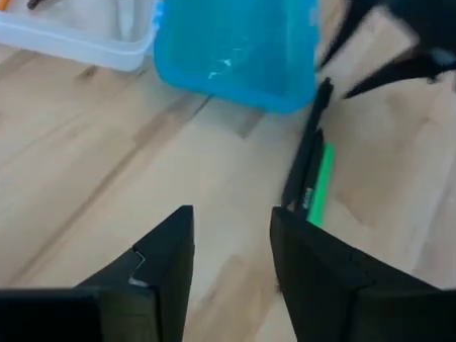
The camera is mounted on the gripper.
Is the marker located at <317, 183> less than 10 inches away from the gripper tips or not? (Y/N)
Y
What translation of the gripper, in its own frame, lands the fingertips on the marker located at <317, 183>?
right: 3.3 inches, then down: 2.1 inches, then forward: 5.9 inches
